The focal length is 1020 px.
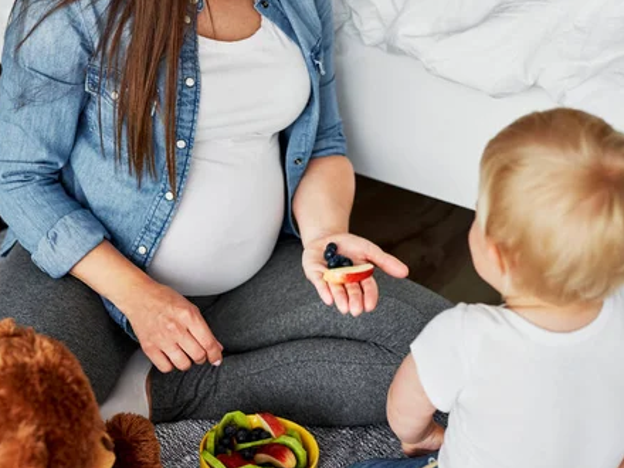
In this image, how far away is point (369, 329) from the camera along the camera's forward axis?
55.6 inches

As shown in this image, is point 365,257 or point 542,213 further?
point 365,257

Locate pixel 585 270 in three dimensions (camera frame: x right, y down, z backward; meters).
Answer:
(0.24, 0.03, -0.89)

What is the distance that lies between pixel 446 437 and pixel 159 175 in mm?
490

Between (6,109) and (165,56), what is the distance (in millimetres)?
211

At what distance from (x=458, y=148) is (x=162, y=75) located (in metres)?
0.57

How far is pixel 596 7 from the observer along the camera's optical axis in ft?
4.80

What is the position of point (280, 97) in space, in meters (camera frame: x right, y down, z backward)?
(-0.04, -0.18, -1.36)

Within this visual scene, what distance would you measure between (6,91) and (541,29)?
0.75m

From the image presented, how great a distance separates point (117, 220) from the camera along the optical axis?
4.33 ft

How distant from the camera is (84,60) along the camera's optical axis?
124 cm

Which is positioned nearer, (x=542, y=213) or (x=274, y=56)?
(x=542, y=213)

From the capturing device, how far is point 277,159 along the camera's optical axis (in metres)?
1.43

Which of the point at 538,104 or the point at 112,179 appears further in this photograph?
the point at 538,104

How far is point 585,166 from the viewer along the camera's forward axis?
2.90ft

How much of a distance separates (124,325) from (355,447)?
377 mm

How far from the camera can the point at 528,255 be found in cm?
91

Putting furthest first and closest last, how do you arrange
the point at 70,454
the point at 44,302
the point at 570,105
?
the point at 570,105 → the point at 44,302 → the point at 70,454

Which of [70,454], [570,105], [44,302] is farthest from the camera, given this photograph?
[570,105]

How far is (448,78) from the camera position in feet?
5.10

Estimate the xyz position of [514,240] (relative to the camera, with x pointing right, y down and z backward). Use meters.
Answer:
(0.18, 0.01, -0.91)

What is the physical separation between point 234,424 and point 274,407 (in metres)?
0.11

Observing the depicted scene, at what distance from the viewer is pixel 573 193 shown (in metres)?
0.88
